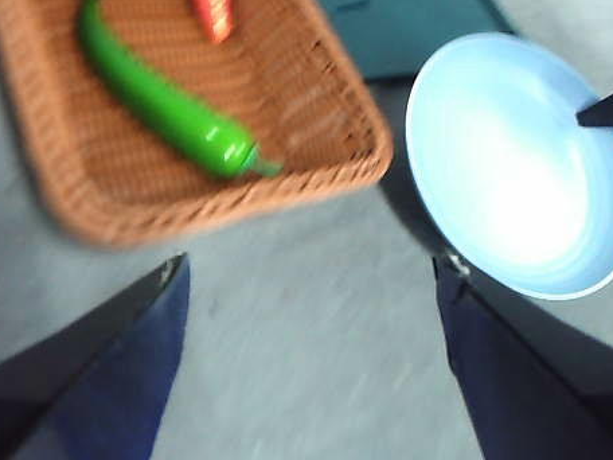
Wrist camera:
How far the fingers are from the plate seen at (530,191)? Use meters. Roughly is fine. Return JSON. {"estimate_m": 0.38}
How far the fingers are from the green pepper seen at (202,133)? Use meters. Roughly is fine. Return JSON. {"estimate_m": 0.22}
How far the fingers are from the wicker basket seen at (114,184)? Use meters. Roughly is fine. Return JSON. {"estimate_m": 0.24}
